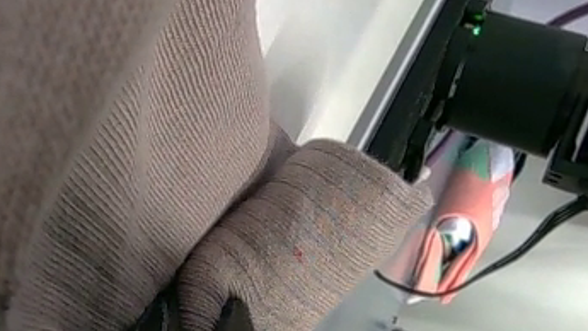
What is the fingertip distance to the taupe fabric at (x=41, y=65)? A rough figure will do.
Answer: ~9 cm
